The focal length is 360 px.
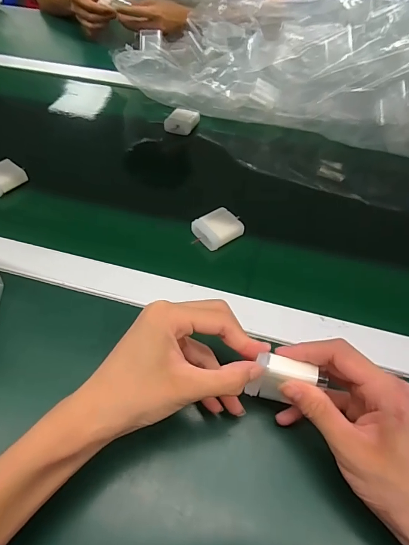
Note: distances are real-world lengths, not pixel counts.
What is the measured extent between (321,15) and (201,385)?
76.1cm

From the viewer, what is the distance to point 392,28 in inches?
20.75

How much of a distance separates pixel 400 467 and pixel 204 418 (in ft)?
0.467

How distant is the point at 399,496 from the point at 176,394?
5.77 inches

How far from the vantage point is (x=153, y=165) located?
107.8cm

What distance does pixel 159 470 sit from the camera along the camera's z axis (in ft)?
0.890

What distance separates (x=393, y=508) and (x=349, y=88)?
0.495 m

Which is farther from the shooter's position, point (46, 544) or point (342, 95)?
point (342, 95)

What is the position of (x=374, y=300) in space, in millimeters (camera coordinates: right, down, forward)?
(315, 52, 669)

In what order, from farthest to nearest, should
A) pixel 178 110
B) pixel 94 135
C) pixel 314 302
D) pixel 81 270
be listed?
pixel 94 135
pixel 314 302
pixel 178 110
pixel 81 270

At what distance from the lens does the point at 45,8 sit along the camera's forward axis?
898 millimetres

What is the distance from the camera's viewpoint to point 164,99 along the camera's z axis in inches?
24.70

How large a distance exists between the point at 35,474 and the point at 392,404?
0.218 m

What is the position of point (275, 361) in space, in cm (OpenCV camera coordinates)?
(5.2, 6.6, 26.3)

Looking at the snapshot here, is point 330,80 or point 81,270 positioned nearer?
point 81,270

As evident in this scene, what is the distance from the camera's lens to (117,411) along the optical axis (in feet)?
0.725

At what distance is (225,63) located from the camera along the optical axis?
23.59 inches

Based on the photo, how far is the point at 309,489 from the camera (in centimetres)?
26.9

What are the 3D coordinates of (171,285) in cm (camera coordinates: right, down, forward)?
(-3.5, 1.4, 37.3)

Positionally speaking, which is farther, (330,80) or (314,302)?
(314,302)

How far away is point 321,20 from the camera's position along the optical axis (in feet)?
2.294

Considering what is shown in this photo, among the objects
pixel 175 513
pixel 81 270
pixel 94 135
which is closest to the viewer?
pixel 175 513

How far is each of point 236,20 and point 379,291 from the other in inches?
23.27
